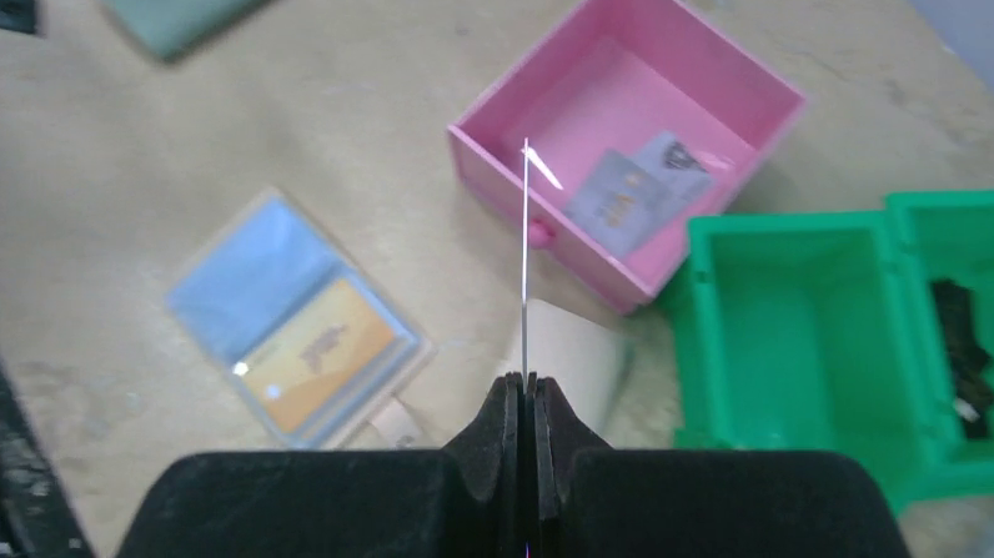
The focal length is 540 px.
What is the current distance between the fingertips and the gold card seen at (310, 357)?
22.8 cm

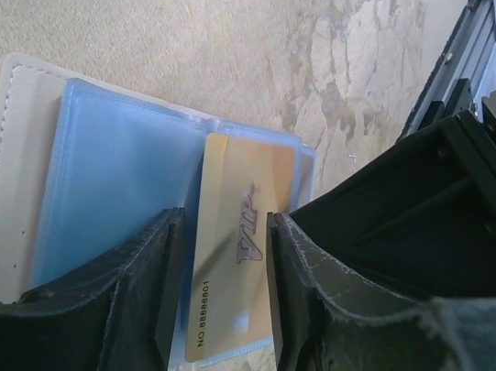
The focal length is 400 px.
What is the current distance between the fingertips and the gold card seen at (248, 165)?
2.6 cm

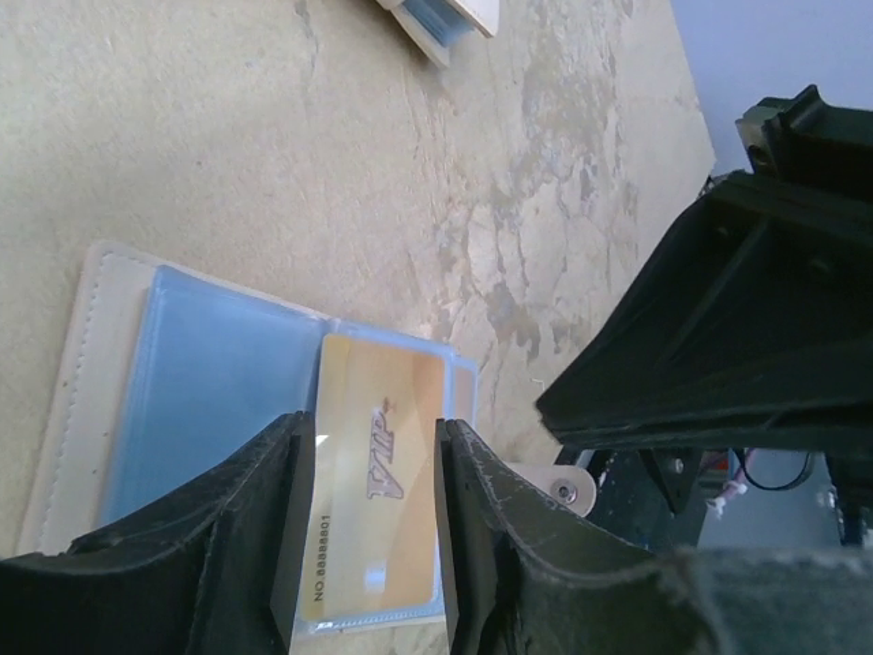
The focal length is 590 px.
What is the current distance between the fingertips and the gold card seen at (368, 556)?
6.2 cm

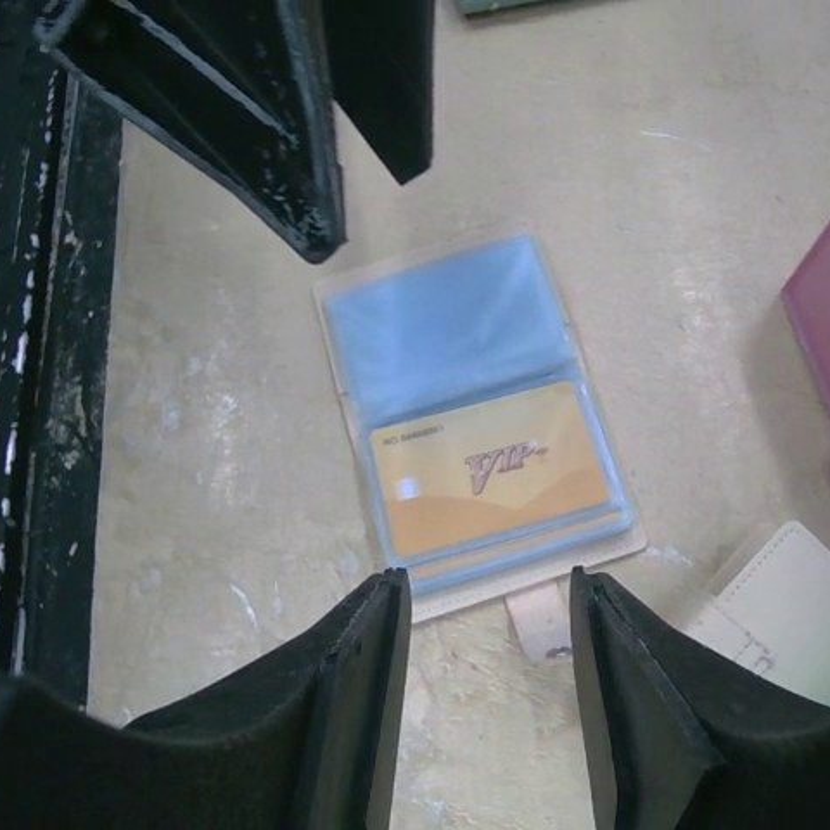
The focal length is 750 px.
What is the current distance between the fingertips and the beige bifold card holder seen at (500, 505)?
14.7 cm

